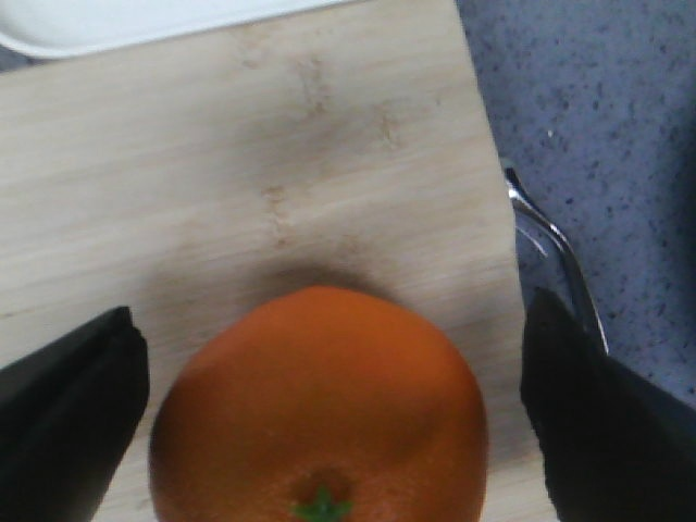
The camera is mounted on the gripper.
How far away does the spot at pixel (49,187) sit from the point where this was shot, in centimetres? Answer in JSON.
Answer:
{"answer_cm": 15.6}
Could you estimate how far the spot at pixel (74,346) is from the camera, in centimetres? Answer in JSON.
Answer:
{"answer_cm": 8.3}
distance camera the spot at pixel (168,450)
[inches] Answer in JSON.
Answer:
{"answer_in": 4.2}
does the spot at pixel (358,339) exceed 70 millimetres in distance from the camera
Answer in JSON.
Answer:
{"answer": true}
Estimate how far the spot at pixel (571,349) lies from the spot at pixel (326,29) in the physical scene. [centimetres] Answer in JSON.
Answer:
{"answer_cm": 12.2}
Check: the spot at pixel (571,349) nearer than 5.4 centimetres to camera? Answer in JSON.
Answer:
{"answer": false}
